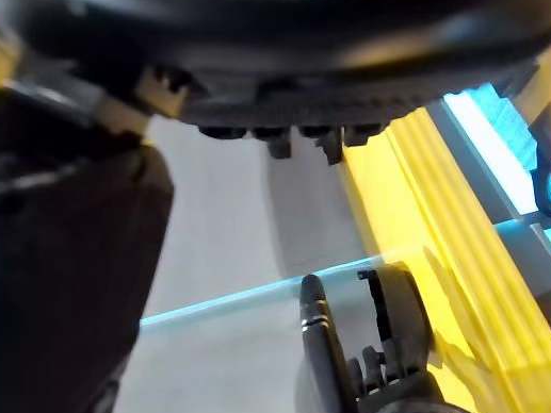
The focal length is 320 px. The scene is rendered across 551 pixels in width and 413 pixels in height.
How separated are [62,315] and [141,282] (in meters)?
0.02

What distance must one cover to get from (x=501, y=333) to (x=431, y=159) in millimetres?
146

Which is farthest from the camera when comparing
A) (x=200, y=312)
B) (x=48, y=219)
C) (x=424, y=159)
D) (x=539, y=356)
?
(x=200, y=312)

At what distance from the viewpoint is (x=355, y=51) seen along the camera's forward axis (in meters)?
0.05

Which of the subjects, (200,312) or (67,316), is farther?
(200,312)

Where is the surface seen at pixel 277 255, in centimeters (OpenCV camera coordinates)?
(0.4, 10.0, 64.5)

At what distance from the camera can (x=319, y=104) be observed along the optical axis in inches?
2.56

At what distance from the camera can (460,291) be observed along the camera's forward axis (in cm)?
25.6

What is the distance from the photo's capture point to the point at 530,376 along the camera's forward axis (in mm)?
221

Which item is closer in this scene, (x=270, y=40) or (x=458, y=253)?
(x=270, y=40)

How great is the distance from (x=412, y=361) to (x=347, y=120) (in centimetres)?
28.2

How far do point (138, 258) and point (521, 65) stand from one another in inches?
3.13

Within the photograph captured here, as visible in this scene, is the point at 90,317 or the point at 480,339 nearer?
the point at 90,317

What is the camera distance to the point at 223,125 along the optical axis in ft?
0.25

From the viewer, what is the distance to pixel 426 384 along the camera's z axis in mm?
263

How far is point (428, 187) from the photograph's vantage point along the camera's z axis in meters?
0.28

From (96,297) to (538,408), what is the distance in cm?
28.2

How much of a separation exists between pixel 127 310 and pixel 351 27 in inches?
2.43

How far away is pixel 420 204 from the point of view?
0.29m

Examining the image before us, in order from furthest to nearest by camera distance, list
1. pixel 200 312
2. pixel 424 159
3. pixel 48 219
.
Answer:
pixel 200 312
pixel 424 159
pixel 48 219

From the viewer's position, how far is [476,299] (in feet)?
0.80

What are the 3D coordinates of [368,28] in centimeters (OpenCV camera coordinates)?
(1.4, -2.7, 4.8)

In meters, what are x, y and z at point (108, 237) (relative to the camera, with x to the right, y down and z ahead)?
(-0.027, 0.005, 0.051)
